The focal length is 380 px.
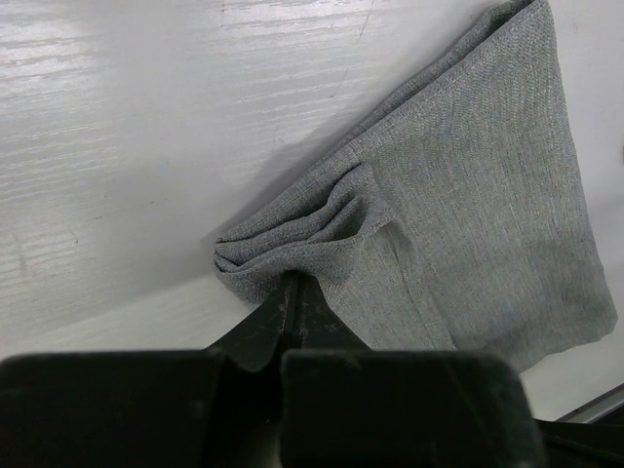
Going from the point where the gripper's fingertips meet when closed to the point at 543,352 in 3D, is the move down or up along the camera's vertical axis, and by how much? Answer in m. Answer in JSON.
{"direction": "down", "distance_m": 0.066}

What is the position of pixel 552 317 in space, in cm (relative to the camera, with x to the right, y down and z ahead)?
(16.4, 5.4, 26.1)

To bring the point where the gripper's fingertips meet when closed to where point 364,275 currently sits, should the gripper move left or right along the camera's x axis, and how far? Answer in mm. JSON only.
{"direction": "right", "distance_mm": 29}

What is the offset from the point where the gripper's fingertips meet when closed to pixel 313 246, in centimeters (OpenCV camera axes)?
(0.5, -1.4, 0.3)

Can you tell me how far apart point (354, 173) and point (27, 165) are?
0.367ft

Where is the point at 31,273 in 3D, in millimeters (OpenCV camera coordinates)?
(-98, 12, 131)

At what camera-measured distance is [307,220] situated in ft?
0.51

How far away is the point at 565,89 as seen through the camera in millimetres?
189

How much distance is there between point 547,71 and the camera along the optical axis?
6.72 inches

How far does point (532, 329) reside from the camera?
10.16 inches

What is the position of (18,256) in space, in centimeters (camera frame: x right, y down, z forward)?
(-10.0, 0.6, 12.7)

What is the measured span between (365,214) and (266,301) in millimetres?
68

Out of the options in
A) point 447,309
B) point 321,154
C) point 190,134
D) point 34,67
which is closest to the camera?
point 34,67

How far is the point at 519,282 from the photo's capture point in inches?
9.16

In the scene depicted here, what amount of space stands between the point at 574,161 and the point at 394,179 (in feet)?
0.36

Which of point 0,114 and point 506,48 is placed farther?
point 506,48

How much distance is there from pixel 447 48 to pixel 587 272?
18.3 cm

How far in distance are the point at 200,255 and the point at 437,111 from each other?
115 millimetres

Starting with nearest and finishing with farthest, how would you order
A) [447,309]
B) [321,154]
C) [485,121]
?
[321,154] → [485,121] → [447,309]

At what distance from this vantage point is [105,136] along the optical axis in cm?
12.2

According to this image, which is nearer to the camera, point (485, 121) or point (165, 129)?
point (165, 129)

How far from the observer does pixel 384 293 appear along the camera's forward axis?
0.629ft

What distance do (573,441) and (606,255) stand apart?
151 millimetres

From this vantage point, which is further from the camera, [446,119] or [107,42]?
[446,119]

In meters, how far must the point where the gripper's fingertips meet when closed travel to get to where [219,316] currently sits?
0.04

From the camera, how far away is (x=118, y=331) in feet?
0.50

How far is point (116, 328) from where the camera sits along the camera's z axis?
15.2 cm
